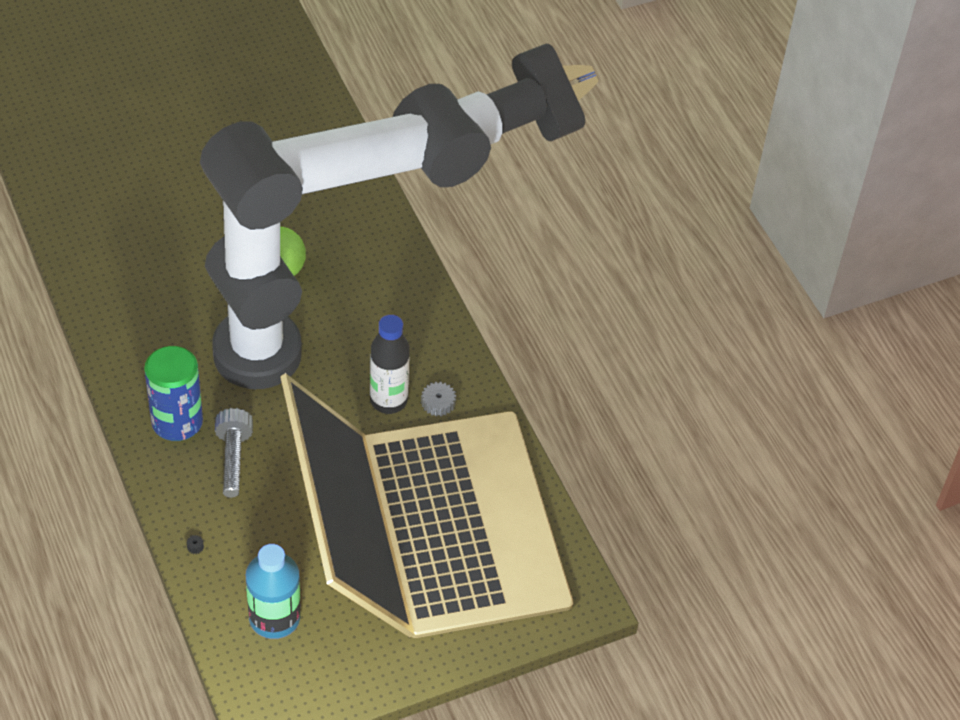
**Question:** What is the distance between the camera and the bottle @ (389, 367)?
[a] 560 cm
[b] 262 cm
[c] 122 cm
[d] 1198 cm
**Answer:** b

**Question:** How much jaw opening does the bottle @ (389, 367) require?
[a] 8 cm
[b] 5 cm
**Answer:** b

